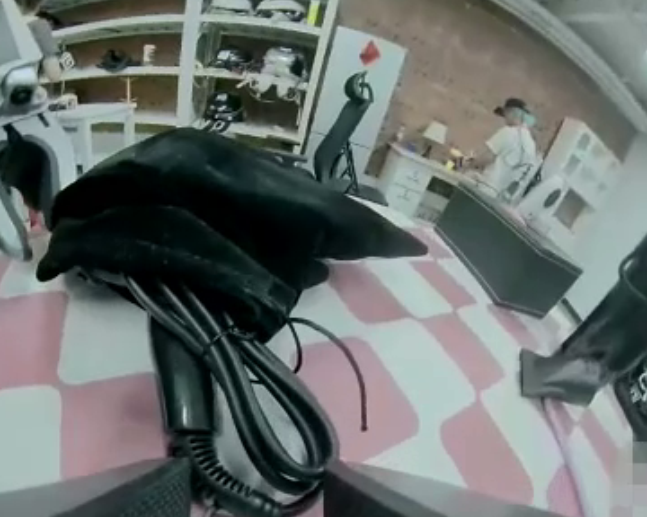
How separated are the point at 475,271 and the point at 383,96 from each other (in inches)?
88.44

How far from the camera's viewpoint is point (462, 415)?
17.3 centimetres

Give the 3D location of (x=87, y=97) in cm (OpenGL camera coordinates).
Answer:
(-220.2, 181.5, -203.2)

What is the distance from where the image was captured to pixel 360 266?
0.301 metres

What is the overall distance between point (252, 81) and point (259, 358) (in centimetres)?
244.3

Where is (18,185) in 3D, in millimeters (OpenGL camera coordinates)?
(-247, 83, -147)

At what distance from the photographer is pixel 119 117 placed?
1477mm

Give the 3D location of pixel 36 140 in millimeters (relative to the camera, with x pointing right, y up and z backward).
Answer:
(-210, 111, -140)

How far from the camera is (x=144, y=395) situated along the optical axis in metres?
0.110

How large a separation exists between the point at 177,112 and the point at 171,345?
9.345ft

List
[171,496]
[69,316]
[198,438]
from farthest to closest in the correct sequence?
[69,316]
[198,438]
[171,496]

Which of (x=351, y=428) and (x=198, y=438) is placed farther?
(x=351, y=428)

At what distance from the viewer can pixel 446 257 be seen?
1.361 feet

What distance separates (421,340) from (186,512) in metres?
0.214

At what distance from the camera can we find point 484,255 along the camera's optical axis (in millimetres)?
384

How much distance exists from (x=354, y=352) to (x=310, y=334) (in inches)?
1.39

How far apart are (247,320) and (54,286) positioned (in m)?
0.167

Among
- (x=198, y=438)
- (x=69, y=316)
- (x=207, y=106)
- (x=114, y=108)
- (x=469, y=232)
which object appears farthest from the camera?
(x=207, y=106)

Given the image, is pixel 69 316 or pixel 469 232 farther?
pixel 469 232

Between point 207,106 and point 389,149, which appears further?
point 389,149

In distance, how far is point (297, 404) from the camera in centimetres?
10.9

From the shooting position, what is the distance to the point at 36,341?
4.14 inches

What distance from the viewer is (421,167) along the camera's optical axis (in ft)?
8.479
